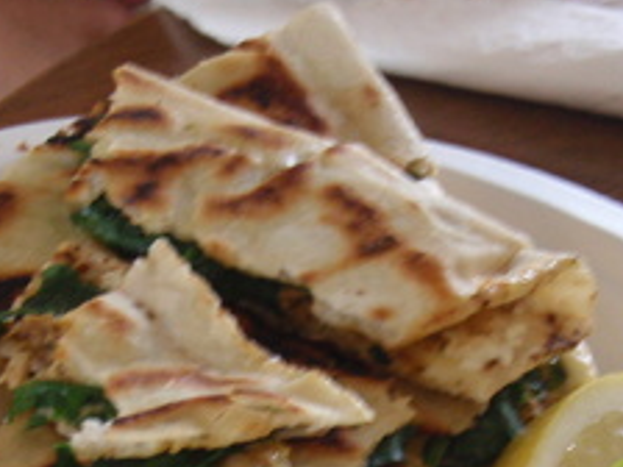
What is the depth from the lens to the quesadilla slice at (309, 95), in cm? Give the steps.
Edges: (182, 74), (433, 174)
True size across the line of sight ≈ 5.5 cm
Size in the image = √((433 - 182)² + (174 - 74)²) = 270 px
Focal length ≈ 1700 px
Distance = focal length × true size / size in the image = 1700 × 5.5 / 270 = 34.6 cm
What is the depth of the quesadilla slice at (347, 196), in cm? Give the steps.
Edges: (114, 79), (526, 292)
True size across the line of sight ≈ 8.3 cm
Size in the image = √((526 - 114)² + (292 - 79)²) = 464 px
Distance = focal length × true size / size in the image = 1700 × 8.3 / 464 = 30.4 cm
